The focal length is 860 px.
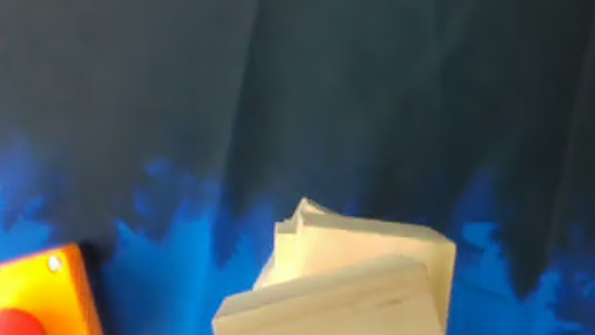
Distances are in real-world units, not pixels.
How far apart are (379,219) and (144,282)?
153mm

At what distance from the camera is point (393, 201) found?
554mm

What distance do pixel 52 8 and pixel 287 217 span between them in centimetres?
19.6

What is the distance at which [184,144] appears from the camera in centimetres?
55.1

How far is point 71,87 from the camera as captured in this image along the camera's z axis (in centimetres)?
54.9

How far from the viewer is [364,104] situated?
1.813 feet

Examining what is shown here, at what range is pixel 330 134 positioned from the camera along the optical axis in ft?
1.813

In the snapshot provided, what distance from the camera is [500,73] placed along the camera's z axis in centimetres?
55.4

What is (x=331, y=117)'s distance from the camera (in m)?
0.552

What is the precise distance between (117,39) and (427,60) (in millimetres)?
197

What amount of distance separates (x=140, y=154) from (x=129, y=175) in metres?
0.015

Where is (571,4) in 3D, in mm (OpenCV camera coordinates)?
(180, -107, 553)

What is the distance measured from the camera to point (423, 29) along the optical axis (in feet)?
1.811

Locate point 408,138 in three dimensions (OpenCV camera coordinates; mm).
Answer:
(72, -18, 554)

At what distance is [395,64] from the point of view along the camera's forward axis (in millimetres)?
552

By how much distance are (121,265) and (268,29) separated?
17.4 cm

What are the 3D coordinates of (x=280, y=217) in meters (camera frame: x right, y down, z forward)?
(-0.011, 0.032, 0.553)

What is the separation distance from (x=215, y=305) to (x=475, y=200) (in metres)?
0.179
